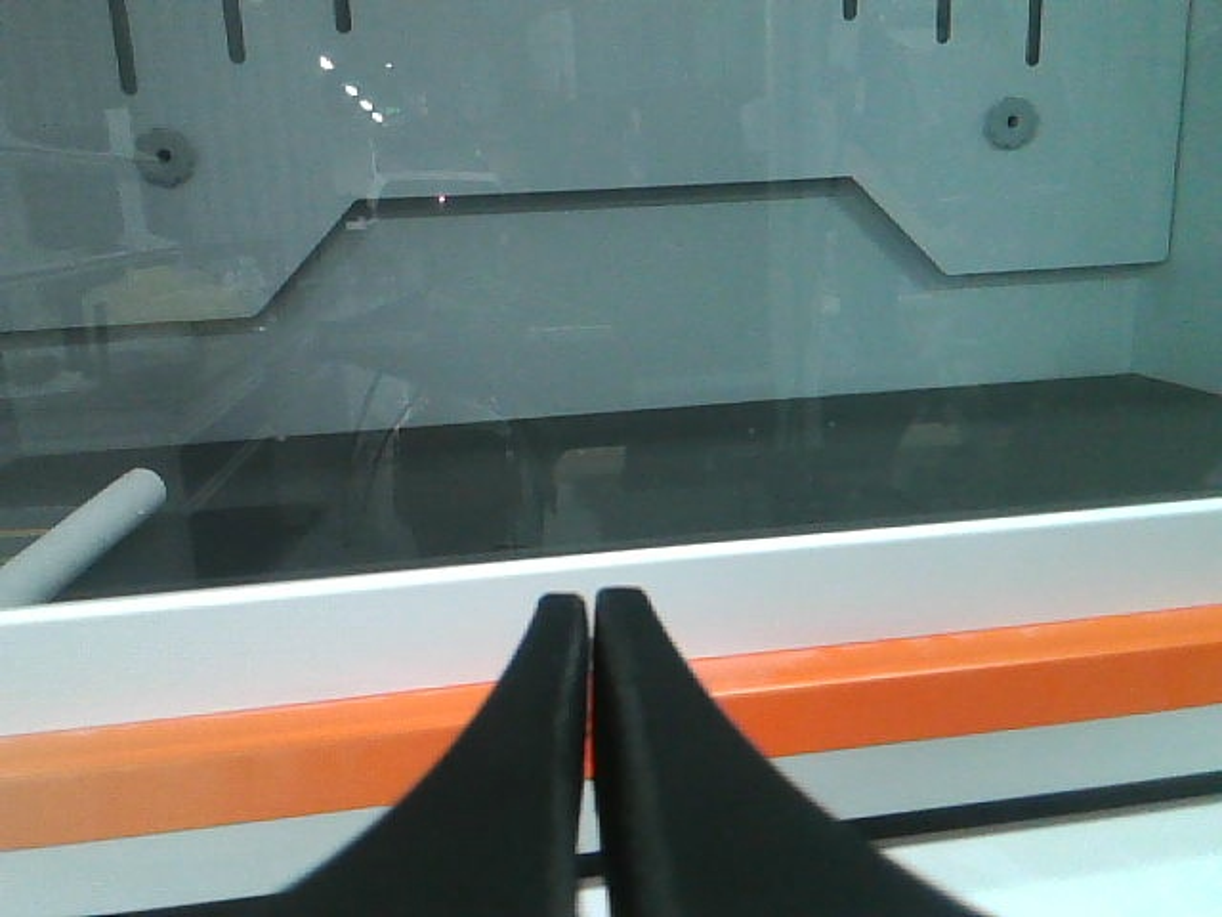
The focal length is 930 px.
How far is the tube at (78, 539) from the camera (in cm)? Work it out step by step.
Real size ≈ 3.3 cm
Opposite edges: (63, 520), (94, 561)
Size in the image = sqrt((94 - 63)^2 + (561 - 520)^2) = 51 px
Depth = focal length * real size / size in the image = 930 * 3.3 / 51 = 60.2 cm
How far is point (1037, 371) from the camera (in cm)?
107.7
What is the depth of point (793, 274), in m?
1.010
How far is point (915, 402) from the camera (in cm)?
100.0
